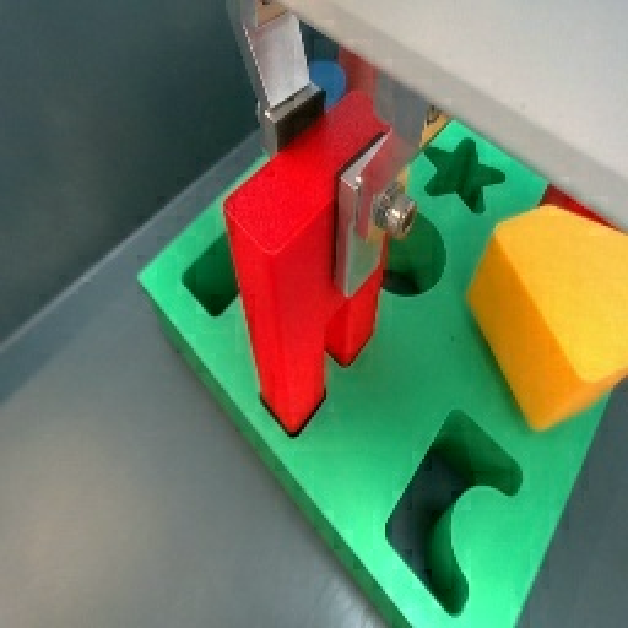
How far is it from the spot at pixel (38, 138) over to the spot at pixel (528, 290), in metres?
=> 0.289 metres
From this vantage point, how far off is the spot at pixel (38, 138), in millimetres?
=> 244 millimetres
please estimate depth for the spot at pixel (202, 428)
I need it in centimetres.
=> 23.9 centimetres
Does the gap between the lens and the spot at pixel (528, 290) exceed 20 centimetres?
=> no
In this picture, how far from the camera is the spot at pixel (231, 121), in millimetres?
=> 338 millimetres
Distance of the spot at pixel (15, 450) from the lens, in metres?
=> 0.236 metres
